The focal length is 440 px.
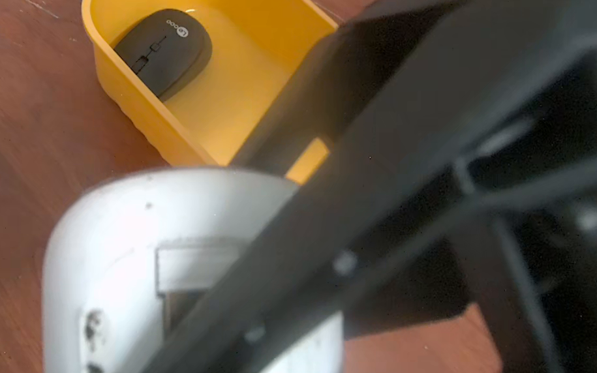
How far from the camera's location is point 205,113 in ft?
1.120

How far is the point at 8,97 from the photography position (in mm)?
285

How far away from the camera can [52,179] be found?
0.896 feet

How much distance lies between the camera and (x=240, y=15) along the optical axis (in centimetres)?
38.8

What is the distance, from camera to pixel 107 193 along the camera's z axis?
73 mm

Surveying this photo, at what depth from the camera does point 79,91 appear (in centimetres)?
30.9
